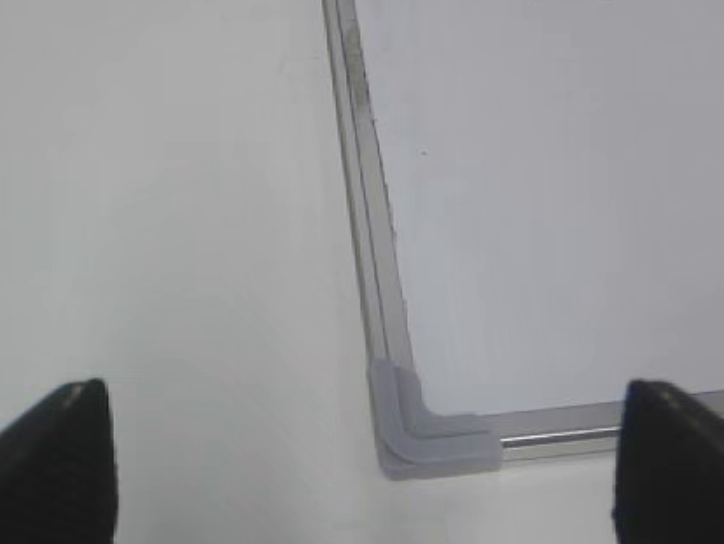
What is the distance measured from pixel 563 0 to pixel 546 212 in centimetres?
16.1

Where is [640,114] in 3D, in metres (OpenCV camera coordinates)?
(0.147, -0.083, 0.456)

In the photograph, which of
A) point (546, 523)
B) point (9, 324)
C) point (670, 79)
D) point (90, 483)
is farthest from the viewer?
point (670, 79)

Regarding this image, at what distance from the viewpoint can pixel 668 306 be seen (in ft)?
1.278

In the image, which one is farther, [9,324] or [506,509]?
[9,324]

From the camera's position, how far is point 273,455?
36.3 centimetres

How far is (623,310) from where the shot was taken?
0.390 m

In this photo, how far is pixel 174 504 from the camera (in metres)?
0.352

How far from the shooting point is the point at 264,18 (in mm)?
521

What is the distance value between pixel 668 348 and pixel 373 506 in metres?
0.143

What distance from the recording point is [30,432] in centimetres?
10.1

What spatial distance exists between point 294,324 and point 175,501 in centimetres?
9.3

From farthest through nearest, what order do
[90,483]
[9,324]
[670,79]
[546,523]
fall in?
[670,79], [9,324], [546,523], [90,483]

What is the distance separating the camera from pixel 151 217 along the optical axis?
17.18 inches

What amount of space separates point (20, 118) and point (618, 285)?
0.335 meters

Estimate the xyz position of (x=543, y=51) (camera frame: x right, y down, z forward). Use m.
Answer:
(0.103, -0.125, 0.486)

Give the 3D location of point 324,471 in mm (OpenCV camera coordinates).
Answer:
(-16, 81, 358)

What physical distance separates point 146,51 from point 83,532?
17.43 inches

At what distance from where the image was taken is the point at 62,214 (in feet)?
1.444

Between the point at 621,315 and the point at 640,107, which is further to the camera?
the point at 640,107

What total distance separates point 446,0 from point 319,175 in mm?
152

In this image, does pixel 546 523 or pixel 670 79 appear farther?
pixel 670 79

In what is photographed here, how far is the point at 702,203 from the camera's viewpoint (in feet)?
1.381
